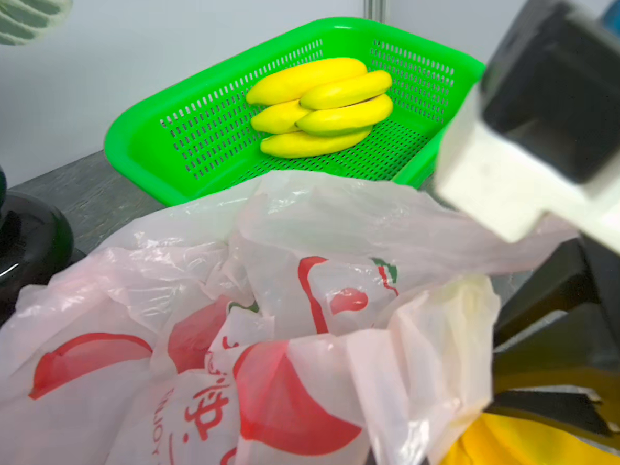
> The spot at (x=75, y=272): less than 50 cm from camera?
Yes.
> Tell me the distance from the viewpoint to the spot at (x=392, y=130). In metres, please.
0.499
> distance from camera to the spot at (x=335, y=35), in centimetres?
50.9
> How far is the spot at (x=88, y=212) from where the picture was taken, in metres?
0.450
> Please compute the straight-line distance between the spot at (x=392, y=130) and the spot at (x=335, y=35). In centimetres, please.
14.3
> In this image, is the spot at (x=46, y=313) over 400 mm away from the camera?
No.
